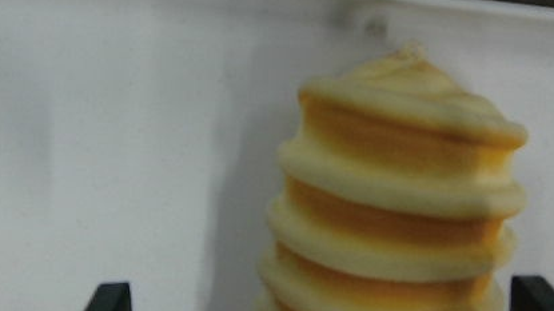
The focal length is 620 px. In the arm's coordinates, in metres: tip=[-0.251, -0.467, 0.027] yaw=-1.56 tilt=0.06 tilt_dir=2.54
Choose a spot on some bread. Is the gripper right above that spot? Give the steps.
Bread: at (394, 228)
Spot straight below the gripper: (316, 292)
Offset right in the image ≈ 0.017 m
Offset up in the image ≈ 0.023 m
Image right, in the arm's axes = (cos(yaw), sin(yaw)) = (cos(-1.56), sin(-1.56)) = (0.011, -1.000)
Image up, in the arm's axes = (-sin(yaw), cos(yaw)) = (1.000, 0.011)
Move = offset right * image right + offset up * image up = 0.017 * (0.011, -1.000) + 0.023 * (1.000, 0.011) = (0.023, -0.017) m
New position = tip + move = (-0.251, -0.467) + (0.023, -0.017) = (-0.228, -0.484) m
Length of the move = sqrt(0.023^2 + (-0.017)^2) = 0.029 m
Lined up (within 0.02 m)? 0.029 >= 0.02, so no
